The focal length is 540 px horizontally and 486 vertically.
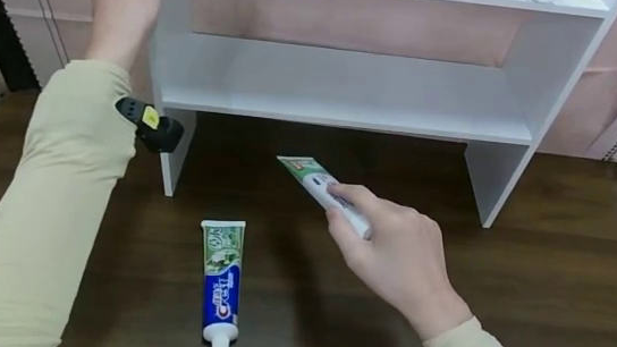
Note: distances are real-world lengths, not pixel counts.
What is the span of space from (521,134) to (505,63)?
149 mm

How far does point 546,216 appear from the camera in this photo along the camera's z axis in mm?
734

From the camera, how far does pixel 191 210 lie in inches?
26.63

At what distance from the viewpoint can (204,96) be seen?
0.559 m

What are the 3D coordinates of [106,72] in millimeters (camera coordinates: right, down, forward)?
(-146, -81, 386)

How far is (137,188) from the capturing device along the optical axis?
696 millimetres

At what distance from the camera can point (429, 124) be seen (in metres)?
0.581

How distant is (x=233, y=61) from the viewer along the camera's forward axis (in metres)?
0.604

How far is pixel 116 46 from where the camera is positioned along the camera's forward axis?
39.7 cm

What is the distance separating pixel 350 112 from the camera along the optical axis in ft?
1.883

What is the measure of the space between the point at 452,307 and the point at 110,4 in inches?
14.33

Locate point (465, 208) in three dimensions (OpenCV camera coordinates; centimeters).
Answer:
(21.0, 5.1, 72.6)

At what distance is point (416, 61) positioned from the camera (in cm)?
65.4

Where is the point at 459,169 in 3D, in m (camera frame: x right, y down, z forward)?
(0.219, -0.007, 0.782)

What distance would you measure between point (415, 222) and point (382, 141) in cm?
42.2

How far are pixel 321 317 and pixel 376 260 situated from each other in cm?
20.1
